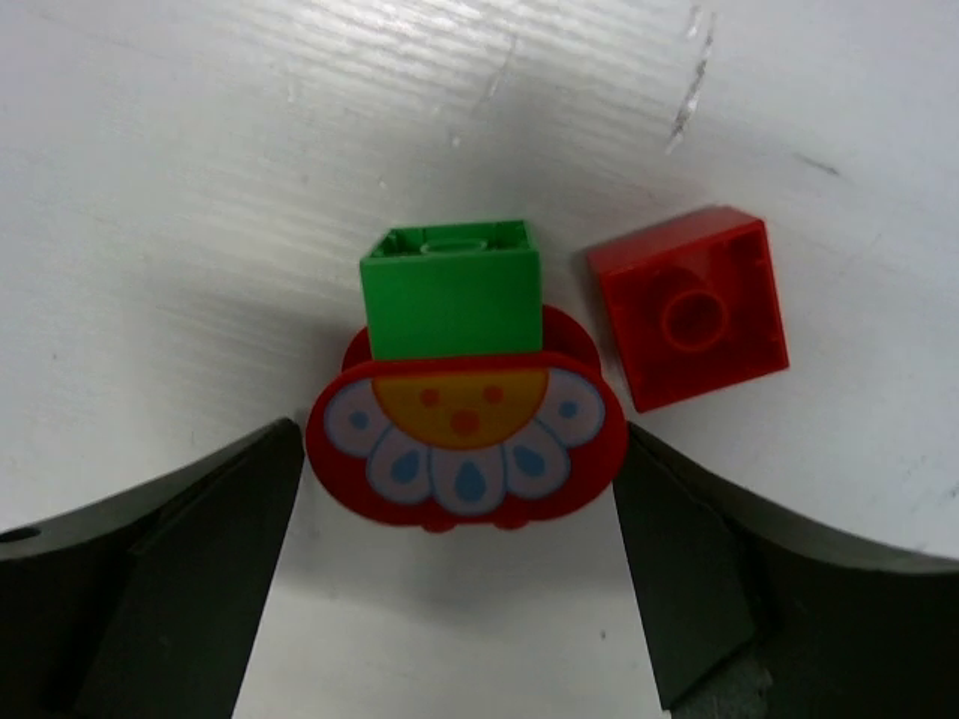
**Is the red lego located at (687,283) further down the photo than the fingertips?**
no

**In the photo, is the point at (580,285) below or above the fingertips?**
above

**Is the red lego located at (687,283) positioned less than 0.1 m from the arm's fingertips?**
yes

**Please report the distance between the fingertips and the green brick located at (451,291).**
2.2 in

